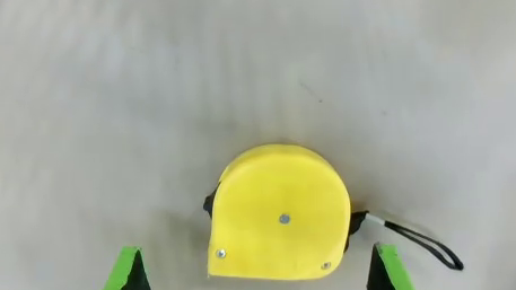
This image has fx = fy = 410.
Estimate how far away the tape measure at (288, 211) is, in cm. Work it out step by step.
Physical span ≈ 5.7 cm
Edge pixels: (212, 209), (350, 214)
Span in the image = sqrt((350 - 212)^2 + (214 - 209)^2) = 138 px
Depth = focal length * physical span / span in the image = 410 * 5.7 / 138 = 16.9 cm
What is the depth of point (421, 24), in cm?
17.1
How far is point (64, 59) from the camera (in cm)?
17.3
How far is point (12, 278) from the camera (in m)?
0.193
